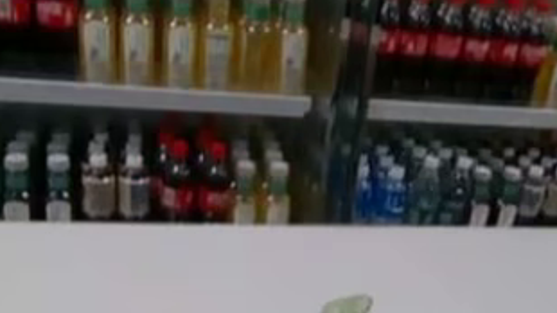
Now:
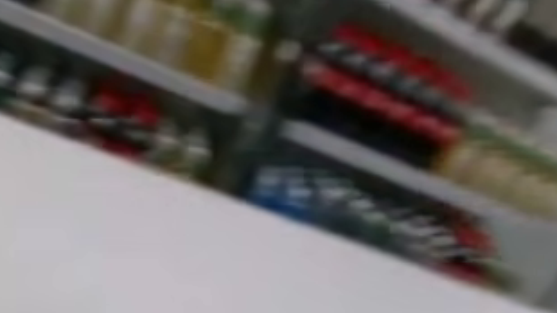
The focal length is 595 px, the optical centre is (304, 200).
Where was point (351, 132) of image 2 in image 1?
[432, 90]
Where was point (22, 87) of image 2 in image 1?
[88, 161]
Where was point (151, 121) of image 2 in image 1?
[222, 151]
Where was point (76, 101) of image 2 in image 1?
[139, 159]
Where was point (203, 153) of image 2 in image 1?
[284, 168]
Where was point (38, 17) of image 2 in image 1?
[80, 86]
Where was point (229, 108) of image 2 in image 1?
[298, 111]
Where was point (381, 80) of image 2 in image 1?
[448, 23]
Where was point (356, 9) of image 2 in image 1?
out of view
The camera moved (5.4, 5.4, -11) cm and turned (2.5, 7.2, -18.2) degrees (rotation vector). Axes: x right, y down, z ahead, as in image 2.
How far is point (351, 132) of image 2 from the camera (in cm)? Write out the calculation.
In image 1: (432, 90)
Lens distortion: small
Without the rotation = (432, 90) rotated by (-2.5, -7.2, 18.2) degrees = (379, 151)
Parallax in x = 379 - 351 = 28 px
Pixels from centre = 379 - 304 = 75 px
Depth = (focal length * move right - pixels from centre * move ahead) / parallax = (595 * 5.4 - 75 * (-11)) / 28 = (3213 - (-825)) / 28 = 4038 / 28 = 144.2 cm
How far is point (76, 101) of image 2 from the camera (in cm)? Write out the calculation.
In image 1: (139, 159)
Lens distortion: small
Without the rotation = (139, 159) rotated by (-2.5, -7.2, 18.2) degrees = (75, 120)
Parallax in y = 120 - 101 = 19 px
Pixels from centre = 120 - 200 = -80 px
Depth = (focal length * move down - pixels from centre * move ahead) / parallax = (595 * 5.4 - (-80) * (-11)) / 19 = (3213 - 880) / 19 = 2333 / 19 = 122.8 cm
